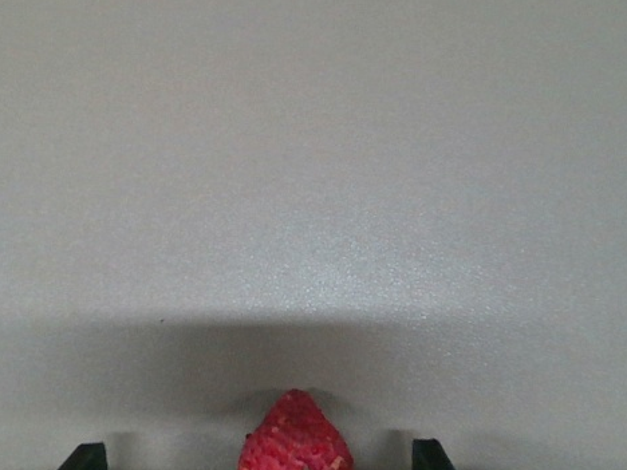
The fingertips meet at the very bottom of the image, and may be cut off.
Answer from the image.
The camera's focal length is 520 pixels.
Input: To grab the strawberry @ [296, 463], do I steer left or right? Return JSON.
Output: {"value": "right"}
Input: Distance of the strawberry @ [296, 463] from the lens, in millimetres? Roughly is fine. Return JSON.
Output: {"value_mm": 137}
